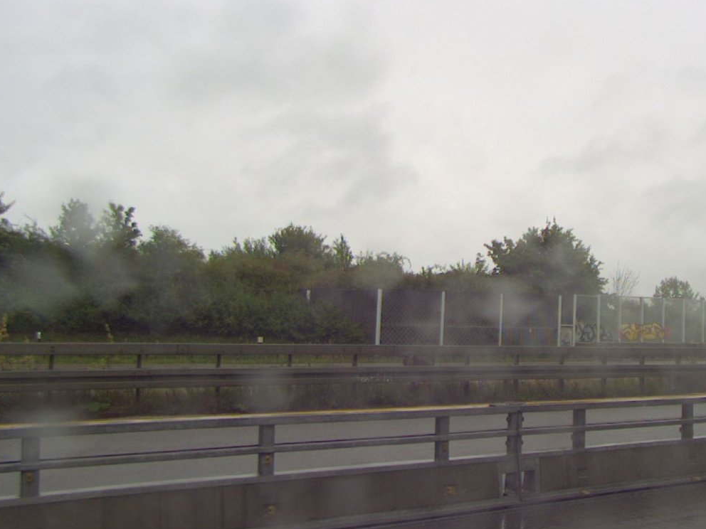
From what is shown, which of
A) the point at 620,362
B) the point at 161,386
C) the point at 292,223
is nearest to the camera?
the point at 161,386

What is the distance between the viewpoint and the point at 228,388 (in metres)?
12.7

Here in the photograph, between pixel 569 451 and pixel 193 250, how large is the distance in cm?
3671

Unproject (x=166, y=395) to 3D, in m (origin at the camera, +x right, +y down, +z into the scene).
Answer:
(-3.18, 2.18, 12.23)

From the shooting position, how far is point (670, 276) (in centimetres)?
6779

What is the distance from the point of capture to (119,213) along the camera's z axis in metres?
38.7

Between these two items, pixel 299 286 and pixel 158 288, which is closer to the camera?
pixel 158 288

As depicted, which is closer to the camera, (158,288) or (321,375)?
(321,375)

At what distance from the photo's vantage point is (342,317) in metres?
39.5

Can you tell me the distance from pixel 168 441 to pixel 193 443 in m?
0.29

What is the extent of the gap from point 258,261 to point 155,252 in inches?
236

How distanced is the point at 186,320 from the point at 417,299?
12.8 metres

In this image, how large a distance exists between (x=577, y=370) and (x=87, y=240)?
28.6 metres

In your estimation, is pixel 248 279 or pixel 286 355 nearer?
pixel 286 355

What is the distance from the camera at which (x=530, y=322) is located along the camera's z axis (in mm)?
42714

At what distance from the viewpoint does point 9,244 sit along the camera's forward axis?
124 feet

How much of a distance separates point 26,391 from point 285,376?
4.16m

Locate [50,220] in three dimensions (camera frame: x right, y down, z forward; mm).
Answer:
(-14931, -2041, 36819)

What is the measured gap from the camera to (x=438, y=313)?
134ft

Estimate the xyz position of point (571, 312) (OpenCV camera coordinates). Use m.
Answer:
(13.84, 2.89, 43.30)

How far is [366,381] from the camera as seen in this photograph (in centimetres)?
1366

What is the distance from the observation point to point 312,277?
134ft

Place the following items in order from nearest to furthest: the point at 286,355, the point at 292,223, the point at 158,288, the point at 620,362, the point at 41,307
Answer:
the point at 286,355, the point at 620,362, the point at 41,307, the point at 158,288, the point at 292,223
